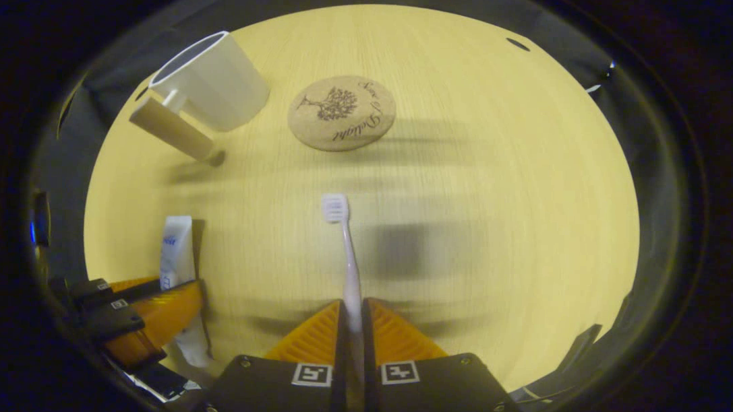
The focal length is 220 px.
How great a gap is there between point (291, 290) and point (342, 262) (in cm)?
4.1

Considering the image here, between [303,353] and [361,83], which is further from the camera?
[361,83]

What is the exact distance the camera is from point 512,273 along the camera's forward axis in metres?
0.125

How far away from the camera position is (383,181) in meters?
0.143

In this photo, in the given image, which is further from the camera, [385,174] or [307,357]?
[385,174]

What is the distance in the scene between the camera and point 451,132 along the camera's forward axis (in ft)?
0.497

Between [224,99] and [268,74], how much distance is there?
0.093 metres

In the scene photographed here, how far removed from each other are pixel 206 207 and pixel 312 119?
0.382ft

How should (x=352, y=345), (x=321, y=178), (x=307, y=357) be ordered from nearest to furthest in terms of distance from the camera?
(x=307, y=357) → (x=352, y=345) → (x=321, y=178)

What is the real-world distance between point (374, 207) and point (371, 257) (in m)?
0.036

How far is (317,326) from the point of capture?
97 mm

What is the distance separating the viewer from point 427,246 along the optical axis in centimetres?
13.2

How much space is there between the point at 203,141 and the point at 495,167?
0.215m

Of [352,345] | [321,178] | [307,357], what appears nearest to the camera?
[307,357]

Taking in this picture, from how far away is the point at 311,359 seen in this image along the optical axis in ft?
0.226

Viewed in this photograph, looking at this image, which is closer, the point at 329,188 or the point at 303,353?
the point at 303,353

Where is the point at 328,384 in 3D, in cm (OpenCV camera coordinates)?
(-1.2, 7.0, 5.0)

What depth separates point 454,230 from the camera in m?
0.134

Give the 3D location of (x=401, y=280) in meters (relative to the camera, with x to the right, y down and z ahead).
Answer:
(0.023, 0.052, 0.128)

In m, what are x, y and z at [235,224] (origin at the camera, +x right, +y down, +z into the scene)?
(-0.095, 0.014, 0.137)

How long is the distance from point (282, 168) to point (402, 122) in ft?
0.317

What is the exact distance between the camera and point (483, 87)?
16.5 cm

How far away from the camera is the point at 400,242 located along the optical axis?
0.437 ft
